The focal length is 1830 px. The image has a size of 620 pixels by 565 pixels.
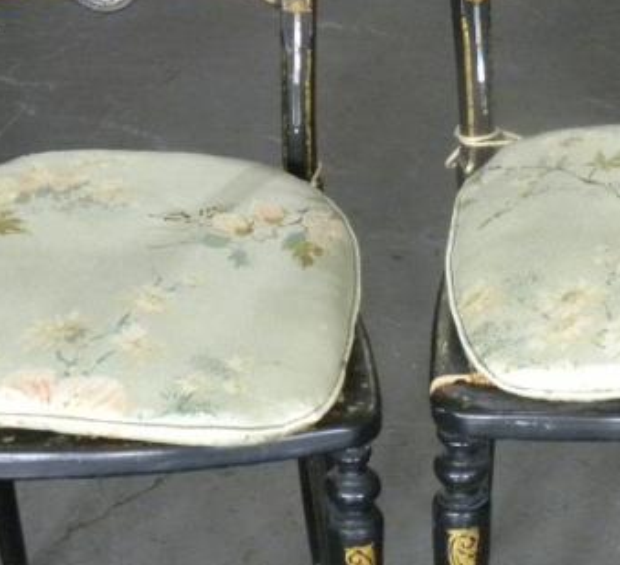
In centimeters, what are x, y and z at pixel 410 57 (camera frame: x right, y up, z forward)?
(17, 37, 299)

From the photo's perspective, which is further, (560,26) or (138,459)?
(560,26)

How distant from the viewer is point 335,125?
2796mm

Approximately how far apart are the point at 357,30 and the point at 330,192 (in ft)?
1.99

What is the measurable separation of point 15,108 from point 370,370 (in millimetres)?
1666

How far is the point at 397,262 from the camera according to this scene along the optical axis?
239cm

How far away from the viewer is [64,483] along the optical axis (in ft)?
6.59

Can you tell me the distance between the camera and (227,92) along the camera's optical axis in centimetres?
291

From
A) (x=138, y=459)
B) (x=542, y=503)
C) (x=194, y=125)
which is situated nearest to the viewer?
(x=138, y=459)

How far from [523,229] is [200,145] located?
1413mm

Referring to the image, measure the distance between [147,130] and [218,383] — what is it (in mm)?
1573

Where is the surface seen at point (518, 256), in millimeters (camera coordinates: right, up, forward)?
(156, 19, 1364)

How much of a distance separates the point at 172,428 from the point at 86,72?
1840 mm

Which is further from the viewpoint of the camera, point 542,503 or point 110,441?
point 542,503

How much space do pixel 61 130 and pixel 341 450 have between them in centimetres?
162

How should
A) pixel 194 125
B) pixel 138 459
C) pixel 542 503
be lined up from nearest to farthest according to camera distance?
pixel 138 459
pixel 542 503
pixel 194 125

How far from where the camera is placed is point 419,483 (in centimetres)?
200

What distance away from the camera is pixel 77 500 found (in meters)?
1.99

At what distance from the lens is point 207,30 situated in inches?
124

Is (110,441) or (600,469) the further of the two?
(600,469)

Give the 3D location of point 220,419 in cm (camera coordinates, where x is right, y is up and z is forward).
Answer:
(-6, -9, 124)

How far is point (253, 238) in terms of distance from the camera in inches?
55.9

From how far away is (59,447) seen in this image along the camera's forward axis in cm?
126
